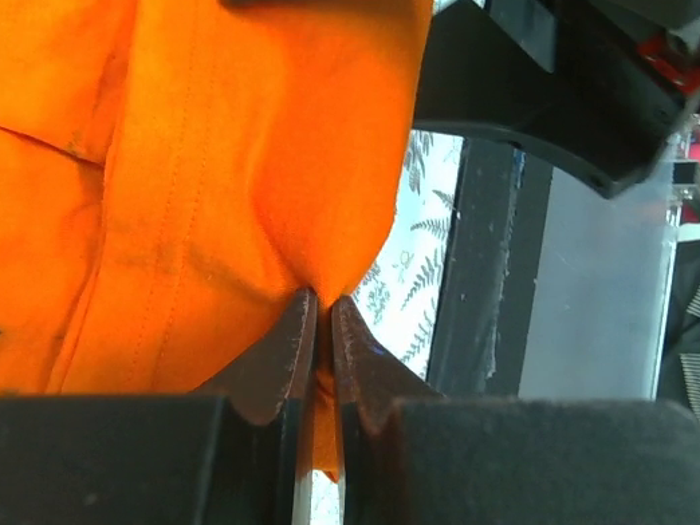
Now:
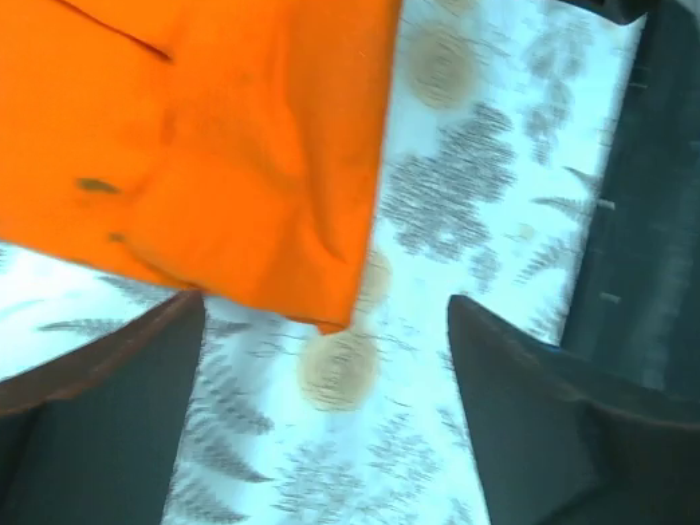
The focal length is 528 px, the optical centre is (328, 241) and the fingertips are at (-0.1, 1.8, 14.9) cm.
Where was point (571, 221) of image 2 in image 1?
[436, 239]
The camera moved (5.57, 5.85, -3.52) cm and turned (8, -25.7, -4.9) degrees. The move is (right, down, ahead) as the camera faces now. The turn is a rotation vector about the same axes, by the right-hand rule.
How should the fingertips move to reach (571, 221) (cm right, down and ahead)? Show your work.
Match in image 1: (436, 239)
Lens distortion: small
Without the rotation = (436, 239) rotated by (-8, 25.7, 4.9) degrees = (729, 346)
Shift in x = 729 − 571 = 158 px
Pixels from centre = 729 − 328 = 401 px
Depth = (focal length × move right − pixels from centre × move ahead) / shift = (528 × 5.57 − 401 × (-3.52)) / 158 = (2940.96 − (-1411.52)) / 158 = 4352.48 / 158 = 27.5 cm
Right of the camera ≈ 12.8 cm
Down from the camera ≈ -1.1 cm
Offset = (right, down, depth) − fingertips = (12.8, -1.1, 27.5) − (-0.1, 1.8, 14.9) = (12.9, -2.9, 12.6) cm
Between the fingers? no
